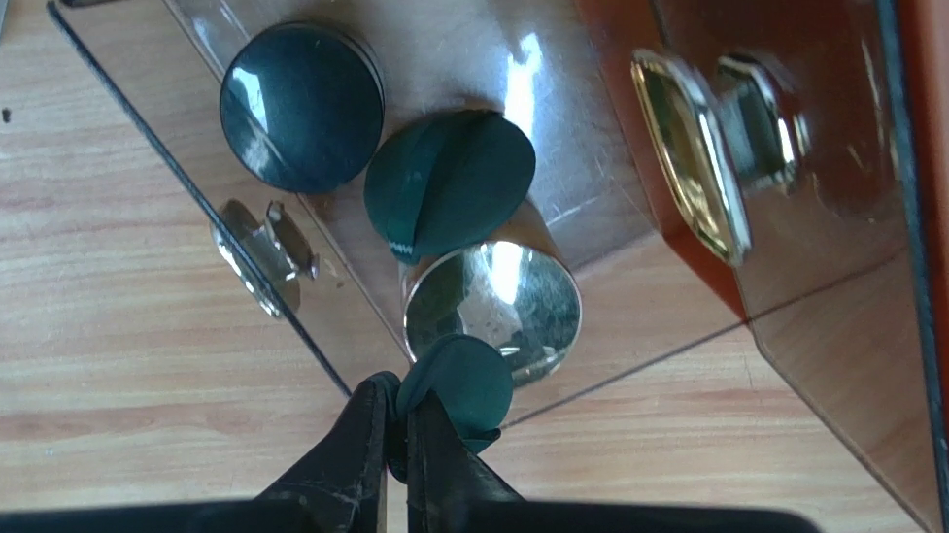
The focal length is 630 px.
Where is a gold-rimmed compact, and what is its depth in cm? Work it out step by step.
Location: (495, 302)
Edge pixels: (409, 355), (569, 272)
Apparent span = √((569 - 409)² + (355 - 272)²) = 180 px
Actual span ≈ 5.4 cm
Depth = focal length × actual span / apparent span = 630 × 5.4 / 180 = 18.9 cm
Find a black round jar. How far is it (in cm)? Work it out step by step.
Location: (301, 105)
Edge pixels: (302, 20), (302, 193)
Apparent span = 193 - 20 = 173 px
Actual span ≈ 4.6 cm
Depth = focal length × actual span / apparent span = 630 × 4.6 / 173 = 16.8 cm
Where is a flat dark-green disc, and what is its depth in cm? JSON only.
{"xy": [465, 389], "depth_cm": 14.4}
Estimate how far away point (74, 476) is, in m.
0.286
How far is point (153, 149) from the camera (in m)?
0.212
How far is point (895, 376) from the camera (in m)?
0.102
